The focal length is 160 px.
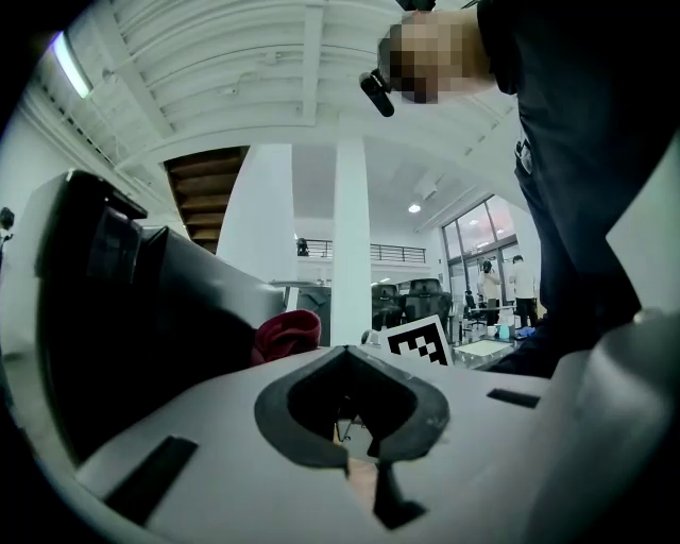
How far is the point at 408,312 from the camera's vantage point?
5.576 feet

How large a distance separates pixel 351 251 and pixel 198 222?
2.528 meters

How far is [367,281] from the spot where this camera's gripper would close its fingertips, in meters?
0.803

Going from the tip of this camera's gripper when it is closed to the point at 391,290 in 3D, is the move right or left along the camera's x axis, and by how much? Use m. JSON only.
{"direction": "right", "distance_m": 0.582}

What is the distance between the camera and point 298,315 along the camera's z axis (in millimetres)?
163

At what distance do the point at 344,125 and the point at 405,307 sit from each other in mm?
1976

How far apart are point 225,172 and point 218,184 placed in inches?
8.23

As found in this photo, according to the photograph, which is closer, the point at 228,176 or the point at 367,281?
the point at 367,281

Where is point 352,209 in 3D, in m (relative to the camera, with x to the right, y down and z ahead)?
(0.053, -0.372, 0.991)

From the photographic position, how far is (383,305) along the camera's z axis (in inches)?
75.61

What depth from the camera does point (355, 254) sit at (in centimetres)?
92.8

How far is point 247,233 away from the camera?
1377mm

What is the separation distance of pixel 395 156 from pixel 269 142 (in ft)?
4.373

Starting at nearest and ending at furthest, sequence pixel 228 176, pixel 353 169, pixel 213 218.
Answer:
pixel 353 169
pixel 228 176
pixel 213 218

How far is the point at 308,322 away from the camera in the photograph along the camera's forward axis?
0.529ft

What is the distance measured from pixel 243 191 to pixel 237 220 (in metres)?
0.283

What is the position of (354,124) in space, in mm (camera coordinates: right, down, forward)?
(98, -1347, 1208)

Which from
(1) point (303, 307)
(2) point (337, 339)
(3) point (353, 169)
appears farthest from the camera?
(1) point (303, 307)

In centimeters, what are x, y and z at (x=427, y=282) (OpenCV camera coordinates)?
(85.9, 14.8, 153.0)

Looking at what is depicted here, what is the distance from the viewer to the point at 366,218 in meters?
0.991

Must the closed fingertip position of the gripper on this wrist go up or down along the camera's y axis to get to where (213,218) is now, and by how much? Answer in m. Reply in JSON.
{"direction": "up", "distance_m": 0.791}

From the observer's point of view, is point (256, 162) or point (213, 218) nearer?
point (256, 162)

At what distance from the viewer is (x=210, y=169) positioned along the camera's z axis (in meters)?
1.493

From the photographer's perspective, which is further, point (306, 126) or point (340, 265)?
point (306, 126)

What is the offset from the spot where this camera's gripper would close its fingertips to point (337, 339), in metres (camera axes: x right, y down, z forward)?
(-0.043, 0.332, 0.704)

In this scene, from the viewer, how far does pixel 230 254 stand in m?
1.113

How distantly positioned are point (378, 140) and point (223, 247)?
5.553 ft
